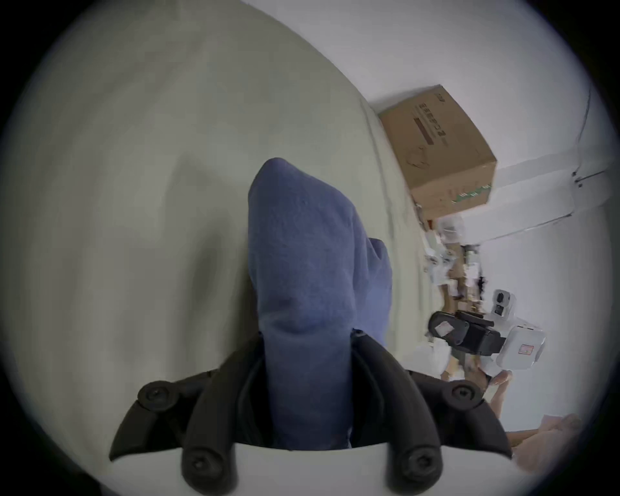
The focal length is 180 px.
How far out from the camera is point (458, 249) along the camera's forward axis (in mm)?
1425

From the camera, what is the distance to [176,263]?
0.293 feet

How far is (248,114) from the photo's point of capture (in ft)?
0.49

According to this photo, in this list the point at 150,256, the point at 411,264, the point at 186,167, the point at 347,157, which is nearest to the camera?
the point at 150,256

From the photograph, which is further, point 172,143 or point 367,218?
point 367,218

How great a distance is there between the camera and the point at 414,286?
43.7 cm

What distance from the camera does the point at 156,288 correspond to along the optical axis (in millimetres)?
78

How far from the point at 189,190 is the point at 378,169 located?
45.7 cm

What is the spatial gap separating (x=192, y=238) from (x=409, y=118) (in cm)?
118.3

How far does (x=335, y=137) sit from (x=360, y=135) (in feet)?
0.61

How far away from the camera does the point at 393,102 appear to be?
81.9 cm

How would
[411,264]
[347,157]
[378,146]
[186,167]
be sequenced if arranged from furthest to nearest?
[378,146]
[411,264]
[347,157]
[186,167]

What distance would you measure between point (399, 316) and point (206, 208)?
356 millimetres

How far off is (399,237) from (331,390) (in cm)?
42.1

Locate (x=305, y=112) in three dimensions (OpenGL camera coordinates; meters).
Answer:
(-0.008, 0.211, -0.233)

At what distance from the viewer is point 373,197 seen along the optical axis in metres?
0.34

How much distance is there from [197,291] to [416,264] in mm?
563

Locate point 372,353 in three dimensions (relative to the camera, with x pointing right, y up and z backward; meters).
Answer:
(0.026, -0.043, -0.066)

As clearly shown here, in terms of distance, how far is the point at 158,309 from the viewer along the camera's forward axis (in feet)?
0.25

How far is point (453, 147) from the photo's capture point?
0.61m

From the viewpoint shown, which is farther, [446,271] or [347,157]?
[446,271]

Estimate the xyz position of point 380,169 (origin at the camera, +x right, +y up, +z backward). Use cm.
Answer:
(18.9, 21.6, -44.5)

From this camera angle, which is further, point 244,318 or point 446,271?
point 446,271
